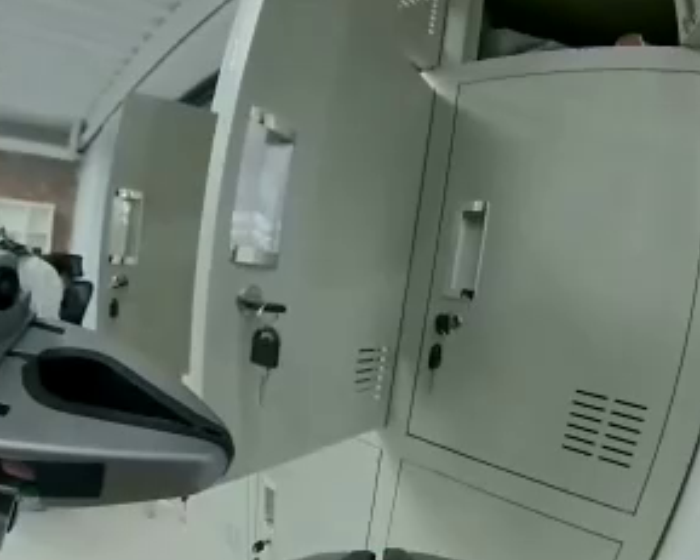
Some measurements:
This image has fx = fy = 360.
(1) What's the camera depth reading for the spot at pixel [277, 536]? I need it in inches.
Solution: About 22 inches.
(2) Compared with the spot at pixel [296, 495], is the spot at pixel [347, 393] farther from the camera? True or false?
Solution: False.
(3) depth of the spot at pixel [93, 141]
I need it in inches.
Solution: About 158 inches.
